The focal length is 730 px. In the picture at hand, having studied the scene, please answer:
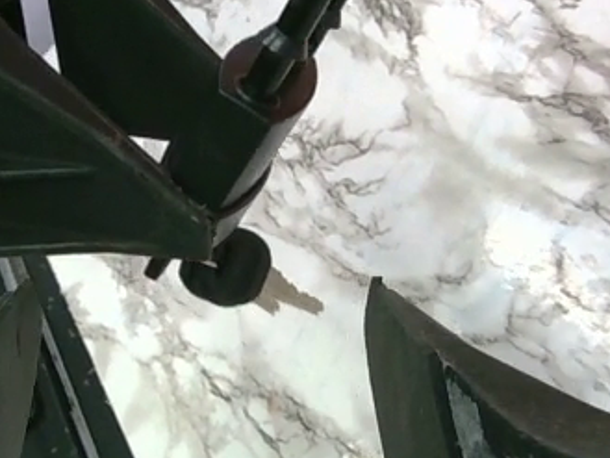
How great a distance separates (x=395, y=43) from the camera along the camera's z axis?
0.447 metres

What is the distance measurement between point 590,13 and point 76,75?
27.2 cm

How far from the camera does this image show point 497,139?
383mm

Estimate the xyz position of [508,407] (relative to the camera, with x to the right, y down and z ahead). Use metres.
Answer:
(0.024, 0.021, 0.088)

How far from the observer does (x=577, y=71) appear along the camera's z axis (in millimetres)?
374

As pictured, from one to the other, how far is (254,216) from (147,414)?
13.7cm

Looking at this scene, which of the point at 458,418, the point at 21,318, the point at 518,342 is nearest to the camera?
the point at 458,418

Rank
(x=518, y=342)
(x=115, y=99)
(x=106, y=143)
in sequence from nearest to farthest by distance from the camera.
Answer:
(x=106, y=143), (x=115, y=99), (x=518, y=342)

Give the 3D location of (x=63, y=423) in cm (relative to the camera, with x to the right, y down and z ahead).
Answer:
(-15.9, 12.8, 46.8)

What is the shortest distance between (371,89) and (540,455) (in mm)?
387

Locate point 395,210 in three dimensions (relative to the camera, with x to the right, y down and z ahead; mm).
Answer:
(48, -10, 398)

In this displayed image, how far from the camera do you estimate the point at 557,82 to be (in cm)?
37.8

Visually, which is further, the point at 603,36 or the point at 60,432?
the point at 60,432

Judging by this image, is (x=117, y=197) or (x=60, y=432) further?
(x=60, y=432)

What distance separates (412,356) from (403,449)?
0.058 feet

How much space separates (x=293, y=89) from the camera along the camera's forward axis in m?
0.177

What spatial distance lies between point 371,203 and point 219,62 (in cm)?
19.6

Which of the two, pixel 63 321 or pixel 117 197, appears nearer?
pixel 117 197

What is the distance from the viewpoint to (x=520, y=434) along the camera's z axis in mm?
78

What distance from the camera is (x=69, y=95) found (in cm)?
17.1

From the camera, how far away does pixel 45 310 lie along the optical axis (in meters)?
0.528

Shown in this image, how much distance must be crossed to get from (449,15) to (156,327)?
10.24 inches

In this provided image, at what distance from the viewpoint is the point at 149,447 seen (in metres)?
0.421
